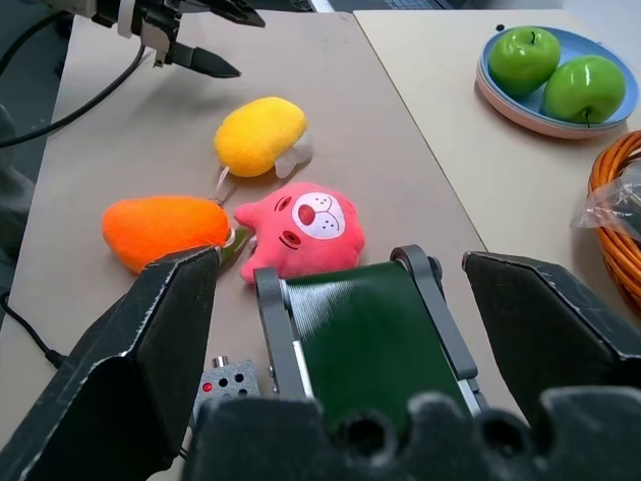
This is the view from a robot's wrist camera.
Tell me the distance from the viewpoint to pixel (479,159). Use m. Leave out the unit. 0.437
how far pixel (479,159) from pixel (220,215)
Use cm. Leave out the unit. 29.1
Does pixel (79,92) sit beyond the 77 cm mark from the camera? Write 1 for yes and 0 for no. 0
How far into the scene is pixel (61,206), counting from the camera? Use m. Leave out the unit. 0.330
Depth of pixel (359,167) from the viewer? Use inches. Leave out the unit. 16.0
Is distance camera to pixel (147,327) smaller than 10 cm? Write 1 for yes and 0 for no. 1
